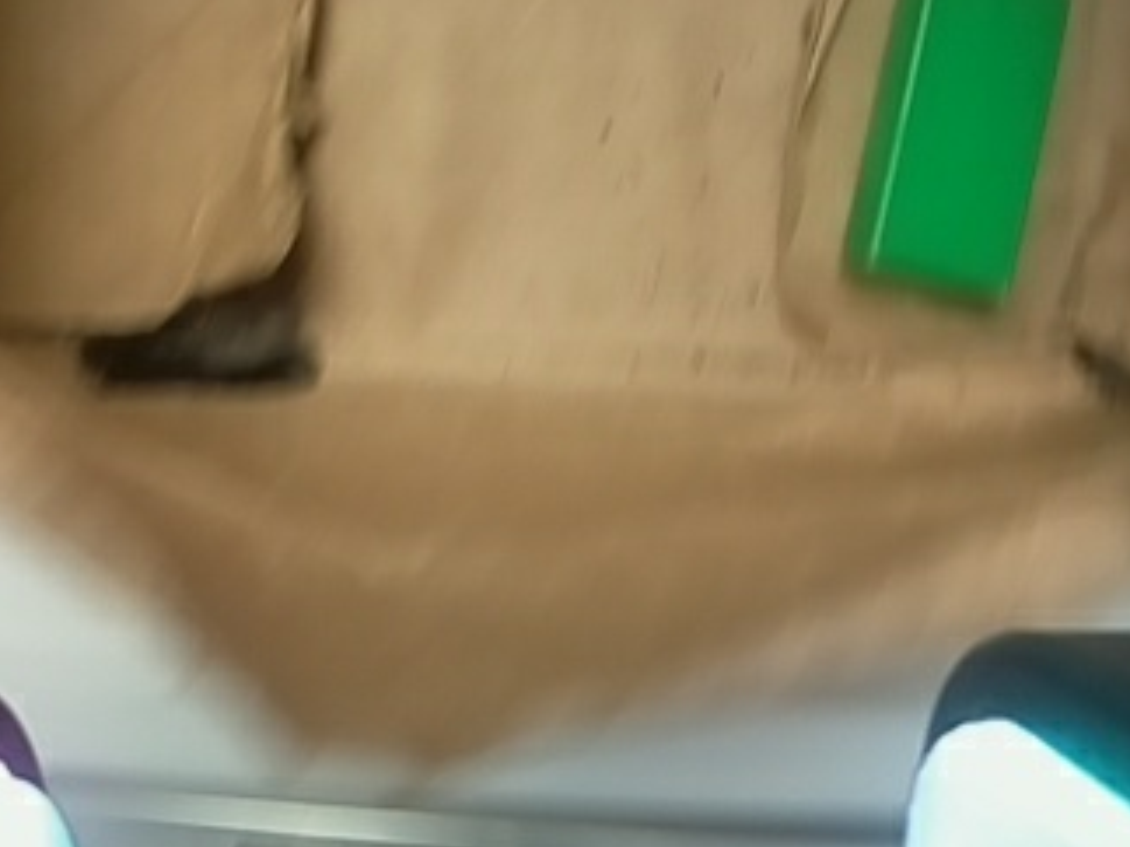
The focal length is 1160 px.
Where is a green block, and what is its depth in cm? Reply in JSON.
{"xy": [956, 145], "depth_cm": 23.6}
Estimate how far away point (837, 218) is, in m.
0.250
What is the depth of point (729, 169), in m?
0.255
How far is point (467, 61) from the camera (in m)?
0.256
